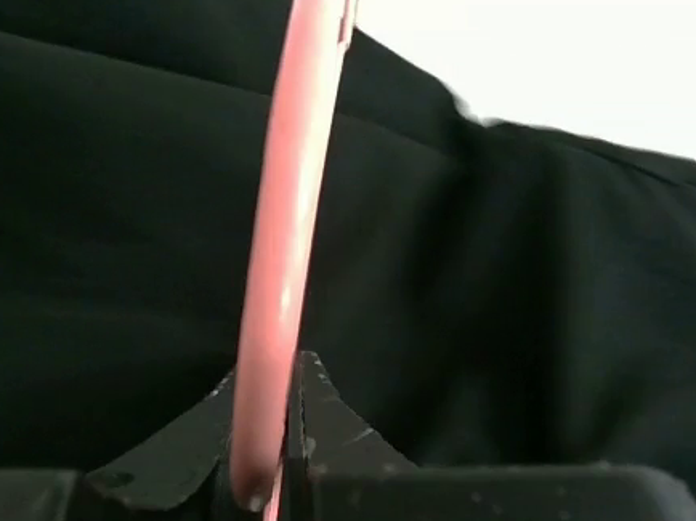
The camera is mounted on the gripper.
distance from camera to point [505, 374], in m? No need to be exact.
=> Approximately 0.24 m.
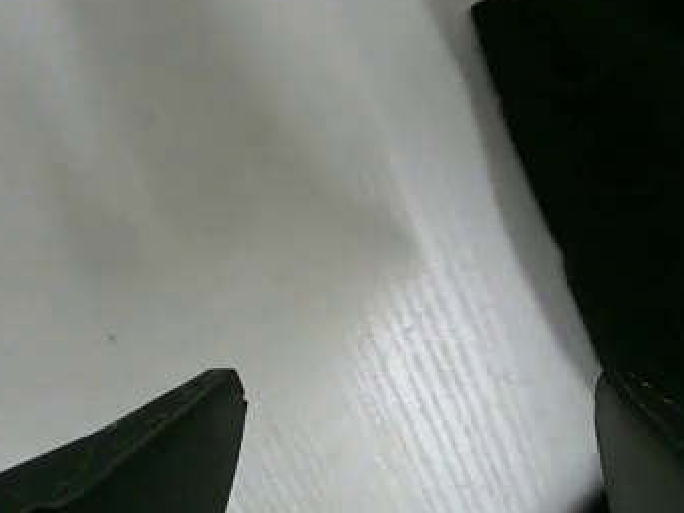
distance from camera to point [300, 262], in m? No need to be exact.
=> Approximately 0.19 m.
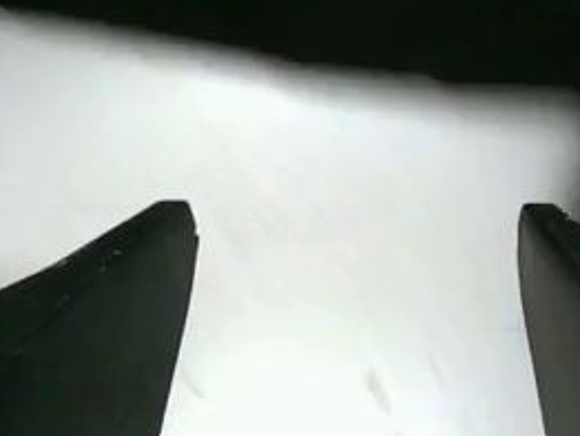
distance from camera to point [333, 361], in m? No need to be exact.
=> Approximately 0.31 m.
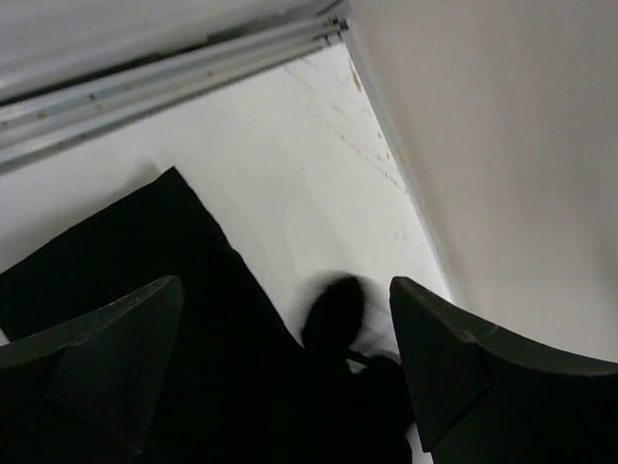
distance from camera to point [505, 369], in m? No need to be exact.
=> Approximately 0.07 m.
